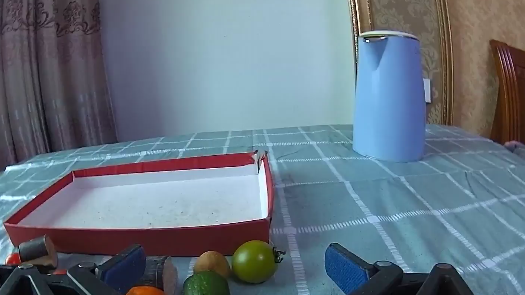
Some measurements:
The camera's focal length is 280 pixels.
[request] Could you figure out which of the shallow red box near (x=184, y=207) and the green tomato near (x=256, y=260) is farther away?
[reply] The shallow red box, it's more distant.
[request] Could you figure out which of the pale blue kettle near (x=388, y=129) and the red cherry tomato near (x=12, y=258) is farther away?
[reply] The pale blue kettle, it's more distant.
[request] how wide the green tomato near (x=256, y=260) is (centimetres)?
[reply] Around 3.3 cm across.
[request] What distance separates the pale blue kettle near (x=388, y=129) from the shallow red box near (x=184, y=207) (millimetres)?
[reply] 361 mm
